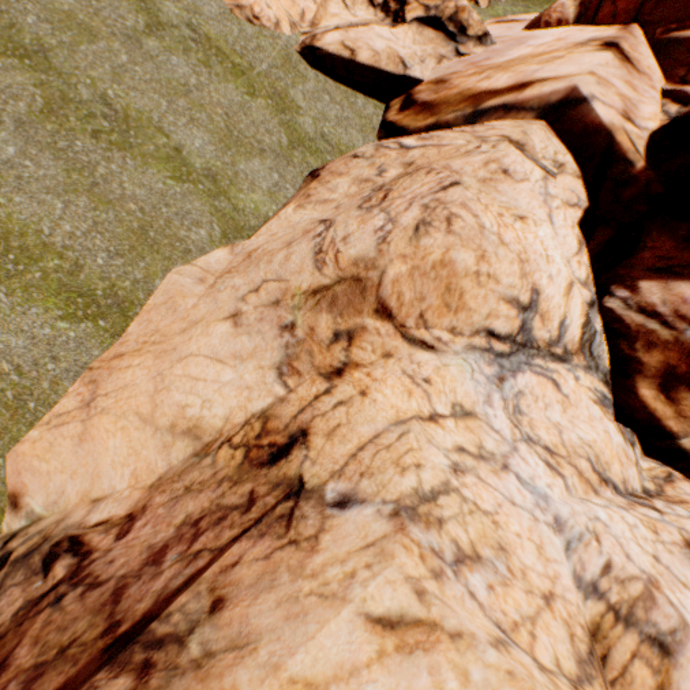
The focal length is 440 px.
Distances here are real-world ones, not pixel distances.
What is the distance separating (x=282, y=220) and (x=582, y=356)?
5.28m

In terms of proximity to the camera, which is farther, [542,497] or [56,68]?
[56,68]

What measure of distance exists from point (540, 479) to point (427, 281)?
8.29 feet

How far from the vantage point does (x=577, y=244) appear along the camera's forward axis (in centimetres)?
724

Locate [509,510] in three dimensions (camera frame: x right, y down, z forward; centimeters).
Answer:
(144, 146, 401)

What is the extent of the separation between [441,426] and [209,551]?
102 inches

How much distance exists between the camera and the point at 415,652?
90.9 inches

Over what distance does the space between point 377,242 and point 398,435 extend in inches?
109

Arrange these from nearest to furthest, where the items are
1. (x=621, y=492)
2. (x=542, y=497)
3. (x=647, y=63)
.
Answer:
(x=542, y=497) → (x=621, y=492) → (x=647, y=63)

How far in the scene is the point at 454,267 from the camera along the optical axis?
5.45 meters

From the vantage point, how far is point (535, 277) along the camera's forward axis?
19.3 ft

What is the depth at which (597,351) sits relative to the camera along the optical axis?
261 inches

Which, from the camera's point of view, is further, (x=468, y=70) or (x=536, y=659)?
(x=468, y=70)

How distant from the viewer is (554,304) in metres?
6.08

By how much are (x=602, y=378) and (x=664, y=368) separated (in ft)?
3.06

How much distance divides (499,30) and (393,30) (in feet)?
16.0

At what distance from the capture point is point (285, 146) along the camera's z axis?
9.09m

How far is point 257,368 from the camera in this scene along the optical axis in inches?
222

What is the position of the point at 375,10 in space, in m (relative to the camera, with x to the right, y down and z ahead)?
(0.82, -9.25, 11.92)

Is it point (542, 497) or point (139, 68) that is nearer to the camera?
point (542, 497)

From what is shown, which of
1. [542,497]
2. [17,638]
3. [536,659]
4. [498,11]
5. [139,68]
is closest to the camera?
[536,659]

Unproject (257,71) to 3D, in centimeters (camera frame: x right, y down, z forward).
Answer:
(-195, -601, 933)

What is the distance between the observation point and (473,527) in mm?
3614
